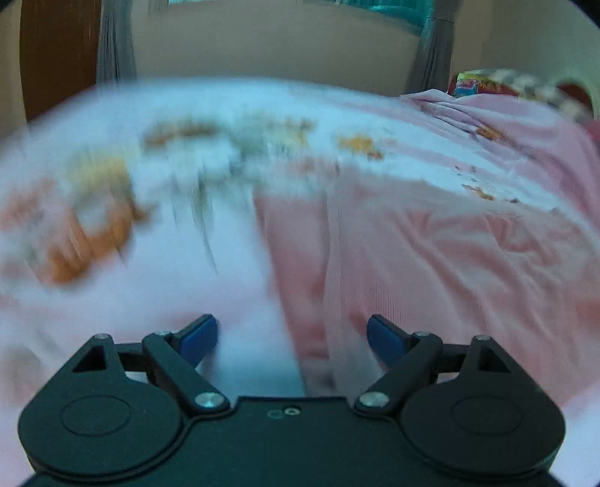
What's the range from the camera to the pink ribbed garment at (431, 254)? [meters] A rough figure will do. Roughly 0.20 m from the viewpoint.
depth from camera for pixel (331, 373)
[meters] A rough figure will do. Approximately 0.13 m.
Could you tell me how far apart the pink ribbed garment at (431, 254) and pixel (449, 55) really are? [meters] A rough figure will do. They're about 1.72 m apart.
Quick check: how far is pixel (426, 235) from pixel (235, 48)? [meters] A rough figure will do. Around 1.56 m.
